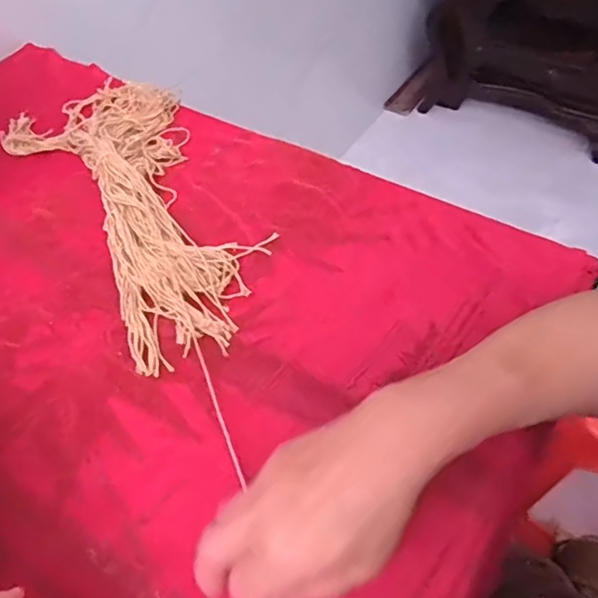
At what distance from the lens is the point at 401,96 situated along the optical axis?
1894 mm

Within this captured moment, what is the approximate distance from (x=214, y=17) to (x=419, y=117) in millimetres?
864

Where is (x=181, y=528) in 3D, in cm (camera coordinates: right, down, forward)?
(-7.7, 15.1, 35.9)

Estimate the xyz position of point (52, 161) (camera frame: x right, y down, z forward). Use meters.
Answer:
(-0.278, -0.156, 0.602)

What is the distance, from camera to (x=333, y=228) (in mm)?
511

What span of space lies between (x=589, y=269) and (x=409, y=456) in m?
0.28

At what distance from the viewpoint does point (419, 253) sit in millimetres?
483

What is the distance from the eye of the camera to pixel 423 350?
1.395ft

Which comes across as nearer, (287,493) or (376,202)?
(287,493)

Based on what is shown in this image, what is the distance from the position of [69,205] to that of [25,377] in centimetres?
20.3

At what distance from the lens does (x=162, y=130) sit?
61.7 centimetres

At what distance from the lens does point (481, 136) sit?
5.987 feet

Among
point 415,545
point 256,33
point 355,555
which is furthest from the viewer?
point 256,33

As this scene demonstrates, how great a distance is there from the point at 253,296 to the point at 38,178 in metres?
0.31

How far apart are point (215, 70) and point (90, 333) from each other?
6.304 ft

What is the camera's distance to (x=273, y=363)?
1.407ft

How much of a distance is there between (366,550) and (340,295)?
232 millimetres

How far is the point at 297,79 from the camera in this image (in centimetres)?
205.0

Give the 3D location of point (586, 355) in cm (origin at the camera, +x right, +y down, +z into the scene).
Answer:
(16.1, 3.1, 30.1)

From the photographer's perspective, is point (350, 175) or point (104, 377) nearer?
point (104, 377)

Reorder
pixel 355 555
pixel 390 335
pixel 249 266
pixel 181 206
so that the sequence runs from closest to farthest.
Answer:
pixel 355 555
pixel 390 335
pixel 249 266
pixel 181 206

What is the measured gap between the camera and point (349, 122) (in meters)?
2.04

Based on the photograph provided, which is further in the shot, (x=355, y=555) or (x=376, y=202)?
(x=376, y=202)
